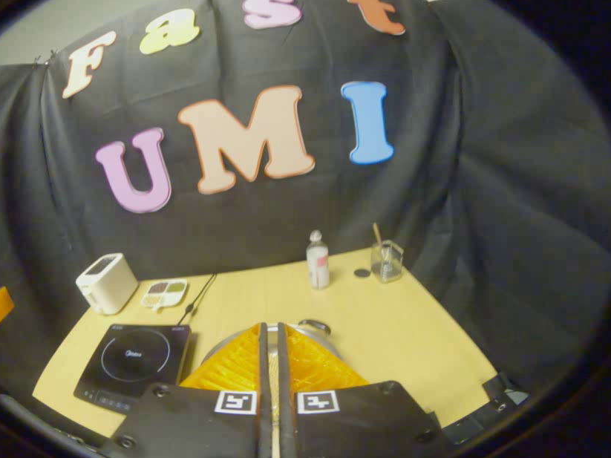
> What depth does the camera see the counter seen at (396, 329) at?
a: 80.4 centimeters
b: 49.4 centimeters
b: 49.4 centimeters
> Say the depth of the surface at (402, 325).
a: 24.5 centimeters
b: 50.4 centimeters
b: 50.4 centimeters
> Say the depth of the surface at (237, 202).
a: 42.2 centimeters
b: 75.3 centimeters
b: 75.3 centimeters
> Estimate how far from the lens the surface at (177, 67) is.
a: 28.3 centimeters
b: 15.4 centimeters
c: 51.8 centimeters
c: 51.8 centimeters
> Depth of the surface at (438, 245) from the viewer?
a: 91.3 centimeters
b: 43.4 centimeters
a: 91.3 centimeters
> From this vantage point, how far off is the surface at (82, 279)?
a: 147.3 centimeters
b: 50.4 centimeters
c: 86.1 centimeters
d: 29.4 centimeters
b: 50.4 centimeters
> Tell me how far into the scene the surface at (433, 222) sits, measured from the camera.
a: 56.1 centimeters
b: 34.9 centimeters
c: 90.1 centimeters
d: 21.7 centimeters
c: 90.1 centimeters
